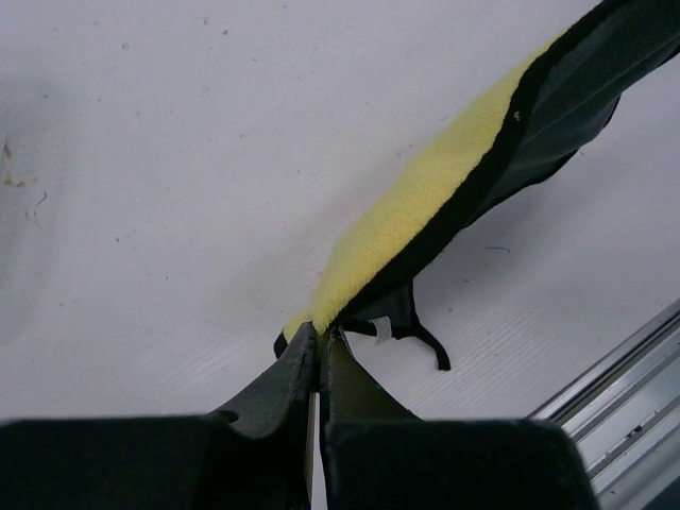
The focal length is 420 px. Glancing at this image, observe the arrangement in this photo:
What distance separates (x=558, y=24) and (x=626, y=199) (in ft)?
0.67

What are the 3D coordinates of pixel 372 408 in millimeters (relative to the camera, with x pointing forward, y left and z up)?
(76, -5, -27)

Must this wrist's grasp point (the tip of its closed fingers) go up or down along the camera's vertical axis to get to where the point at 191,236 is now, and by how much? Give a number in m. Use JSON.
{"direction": "up", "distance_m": 0.046}

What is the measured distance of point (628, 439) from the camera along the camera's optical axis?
14.00 inches

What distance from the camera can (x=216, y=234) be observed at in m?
0.40

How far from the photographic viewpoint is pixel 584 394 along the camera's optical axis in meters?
0.37

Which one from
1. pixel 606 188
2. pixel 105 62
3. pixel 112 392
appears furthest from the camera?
pixel 105 62

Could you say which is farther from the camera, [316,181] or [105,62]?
[105,62]

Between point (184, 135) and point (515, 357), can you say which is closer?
point (515, 357)

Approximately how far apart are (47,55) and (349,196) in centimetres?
36.0

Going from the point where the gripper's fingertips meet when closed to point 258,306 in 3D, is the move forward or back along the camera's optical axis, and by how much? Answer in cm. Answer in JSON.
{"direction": "forward", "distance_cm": 23.6}

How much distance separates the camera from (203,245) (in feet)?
1.30

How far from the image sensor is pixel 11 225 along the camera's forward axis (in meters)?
0.40

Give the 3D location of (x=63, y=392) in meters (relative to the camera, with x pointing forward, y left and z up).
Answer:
(0.369, 0.256, -0.121)

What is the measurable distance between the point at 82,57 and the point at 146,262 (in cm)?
24.2

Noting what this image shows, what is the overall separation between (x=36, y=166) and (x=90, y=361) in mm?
207

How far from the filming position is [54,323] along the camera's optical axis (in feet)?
1.25

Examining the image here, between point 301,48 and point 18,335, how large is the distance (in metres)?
0.40

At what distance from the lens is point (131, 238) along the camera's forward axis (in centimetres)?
39.8

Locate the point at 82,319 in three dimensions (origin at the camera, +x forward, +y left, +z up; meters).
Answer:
(0.382, 0.247, -0.057)

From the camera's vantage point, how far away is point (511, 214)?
1.319 feet

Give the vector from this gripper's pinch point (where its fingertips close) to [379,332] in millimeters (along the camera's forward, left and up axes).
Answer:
(230, -38, -43)

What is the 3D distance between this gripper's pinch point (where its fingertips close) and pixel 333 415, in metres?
0.08

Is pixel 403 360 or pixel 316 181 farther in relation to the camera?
pixel 316 181

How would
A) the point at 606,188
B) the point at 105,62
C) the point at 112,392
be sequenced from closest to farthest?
the point at 112,392 → the point at 606,188 → the point at 105,62

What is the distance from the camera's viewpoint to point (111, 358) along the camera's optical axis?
0.38 m

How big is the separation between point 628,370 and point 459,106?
11.69 inches
